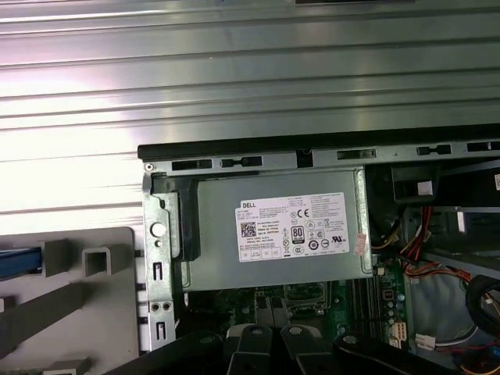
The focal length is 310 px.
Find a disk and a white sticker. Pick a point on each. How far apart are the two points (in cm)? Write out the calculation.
Disk: at (16, 262), depth ≈ 29.1 cm
White sticker: at (294, 227), depth ≈ 21.7 cm
Difference across the image ≈ 25.7 cm
Depth difference = 29.1 − 21.7 = 7.4 cm
Total distance = √(difference across the image² + depth difference²) = √(25.7² + 7.4²) = 26.7 cm
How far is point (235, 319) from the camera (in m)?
0.35
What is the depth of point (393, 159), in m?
0.21
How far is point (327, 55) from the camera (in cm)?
38.6
